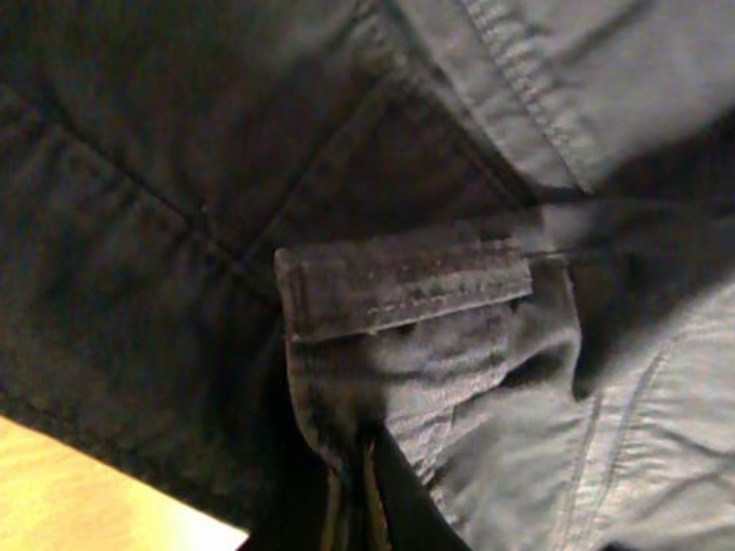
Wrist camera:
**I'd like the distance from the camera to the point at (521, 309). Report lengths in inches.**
5.9

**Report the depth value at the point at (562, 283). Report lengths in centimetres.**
15.6

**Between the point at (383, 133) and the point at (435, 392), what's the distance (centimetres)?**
6.9

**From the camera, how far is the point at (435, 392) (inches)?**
5.3

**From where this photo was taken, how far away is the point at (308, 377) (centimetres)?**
11.6

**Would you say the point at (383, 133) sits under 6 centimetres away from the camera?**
Nope.

